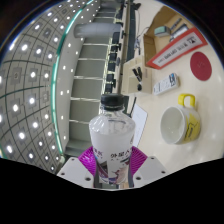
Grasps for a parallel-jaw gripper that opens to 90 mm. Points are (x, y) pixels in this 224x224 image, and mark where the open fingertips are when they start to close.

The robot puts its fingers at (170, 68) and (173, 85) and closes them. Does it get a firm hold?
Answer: No

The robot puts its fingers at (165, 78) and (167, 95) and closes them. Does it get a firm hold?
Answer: Yes

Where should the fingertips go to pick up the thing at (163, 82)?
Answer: [[165, 76], [167, 97]]

